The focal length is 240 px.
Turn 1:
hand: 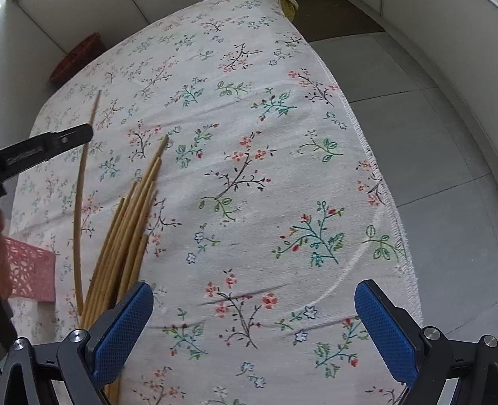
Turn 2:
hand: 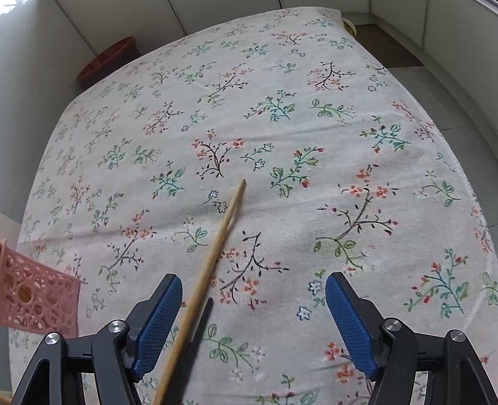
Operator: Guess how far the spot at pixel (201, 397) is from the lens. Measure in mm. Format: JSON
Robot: {"result_mm": 126}
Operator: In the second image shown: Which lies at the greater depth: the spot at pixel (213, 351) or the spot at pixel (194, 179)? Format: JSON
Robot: {"result": "spot at pixel (194, 179)"}
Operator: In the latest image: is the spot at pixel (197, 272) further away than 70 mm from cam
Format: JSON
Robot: {"result": true}
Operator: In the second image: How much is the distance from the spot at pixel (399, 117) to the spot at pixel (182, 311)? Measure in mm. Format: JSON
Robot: {"result_mm": 244}
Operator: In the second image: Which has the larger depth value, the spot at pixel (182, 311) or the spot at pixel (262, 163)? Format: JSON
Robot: {"result": "spot at pixel (262, 163)"}
